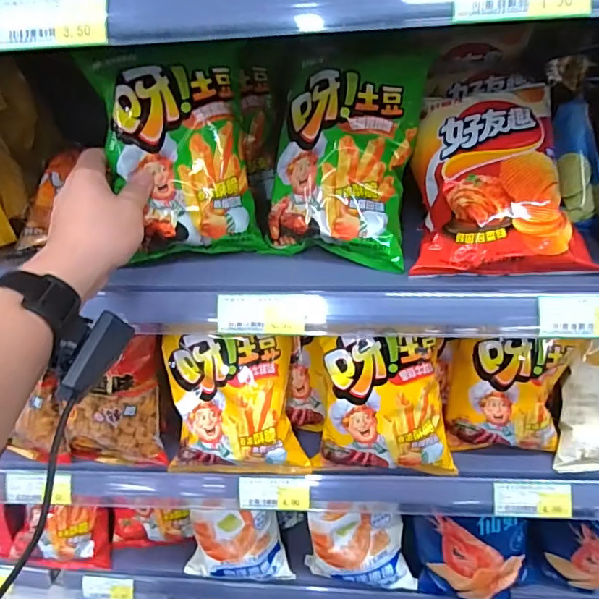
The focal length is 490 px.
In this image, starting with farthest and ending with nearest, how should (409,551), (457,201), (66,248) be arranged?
(409,551) → (457,201) → (66,248)

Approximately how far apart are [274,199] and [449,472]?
36.7 cm

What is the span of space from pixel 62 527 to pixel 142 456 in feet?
0.940

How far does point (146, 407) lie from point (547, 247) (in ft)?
1.534

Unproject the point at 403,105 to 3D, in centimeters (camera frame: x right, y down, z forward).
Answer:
(10.1, -18.8, 47.6)

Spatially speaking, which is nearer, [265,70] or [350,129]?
[350,129]

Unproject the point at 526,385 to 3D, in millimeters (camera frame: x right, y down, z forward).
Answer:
(242, 92, 525)

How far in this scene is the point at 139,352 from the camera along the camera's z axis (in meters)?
0.563

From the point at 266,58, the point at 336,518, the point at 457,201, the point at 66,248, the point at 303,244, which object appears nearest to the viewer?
the point at 66,248

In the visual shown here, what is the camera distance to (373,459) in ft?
1.805

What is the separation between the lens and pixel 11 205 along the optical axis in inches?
24.05

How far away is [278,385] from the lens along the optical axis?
1.796ft

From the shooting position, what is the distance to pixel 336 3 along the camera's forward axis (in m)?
0.330

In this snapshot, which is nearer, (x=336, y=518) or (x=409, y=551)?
(x=336, y=518)

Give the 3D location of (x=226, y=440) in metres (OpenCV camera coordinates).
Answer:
(-0.082, 0.159, 0.551)

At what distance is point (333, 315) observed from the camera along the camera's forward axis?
0.515m

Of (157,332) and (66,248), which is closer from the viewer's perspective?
(66,248)

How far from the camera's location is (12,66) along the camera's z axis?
640mm

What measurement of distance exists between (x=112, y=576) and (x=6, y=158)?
2.096 feet

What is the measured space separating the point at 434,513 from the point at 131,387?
1.370ft

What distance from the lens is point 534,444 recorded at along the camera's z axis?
1.836ft

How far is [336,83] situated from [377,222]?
143 mm

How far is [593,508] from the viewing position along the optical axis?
1.942 ft
